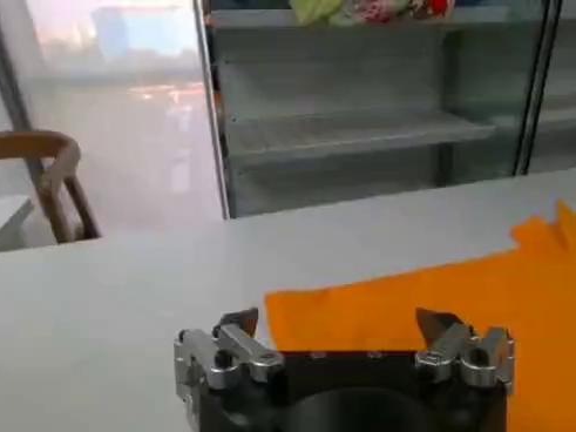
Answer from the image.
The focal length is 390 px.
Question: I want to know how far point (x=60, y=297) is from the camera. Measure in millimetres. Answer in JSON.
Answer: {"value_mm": 435}

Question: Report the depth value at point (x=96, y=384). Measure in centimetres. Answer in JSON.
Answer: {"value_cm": 32.1}

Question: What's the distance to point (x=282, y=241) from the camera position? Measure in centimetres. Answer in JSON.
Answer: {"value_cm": 51.8}

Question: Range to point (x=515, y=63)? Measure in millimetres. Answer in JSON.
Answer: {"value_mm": 1170}

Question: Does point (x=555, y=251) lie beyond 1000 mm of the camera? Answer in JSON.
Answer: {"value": false}

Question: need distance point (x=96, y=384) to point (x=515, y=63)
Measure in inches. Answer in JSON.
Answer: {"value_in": 53.7}

